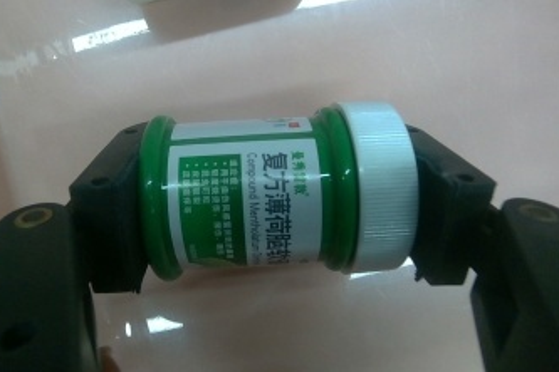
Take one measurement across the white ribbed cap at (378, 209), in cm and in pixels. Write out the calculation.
Real span ≈ 3.6 cm
Edge pixels: (372, 103), (383, 270)
Span in pixels = √((383 - 372)² + (270 - 103)²) = 167 px
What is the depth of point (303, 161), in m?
0.076
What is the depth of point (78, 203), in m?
0.064
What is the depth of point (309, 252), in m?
0.081
